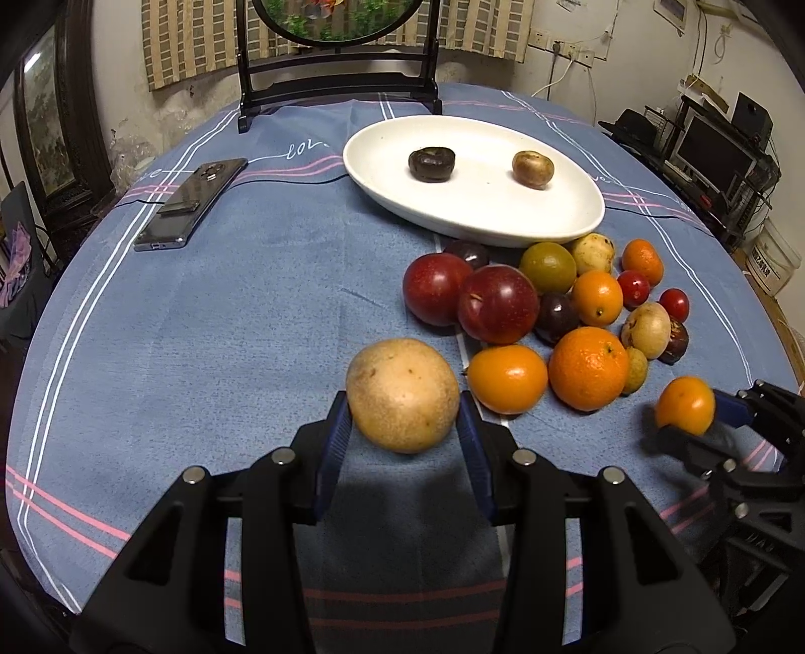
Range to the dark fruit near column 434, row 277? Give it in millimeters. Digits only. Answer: 154
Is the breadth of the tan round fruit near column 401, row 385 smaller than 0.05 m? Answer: yep
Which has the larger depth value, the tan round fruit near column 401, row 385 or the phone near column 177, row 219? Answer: phone
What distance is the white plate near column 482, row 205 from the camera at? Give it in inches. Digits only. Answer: 9.9
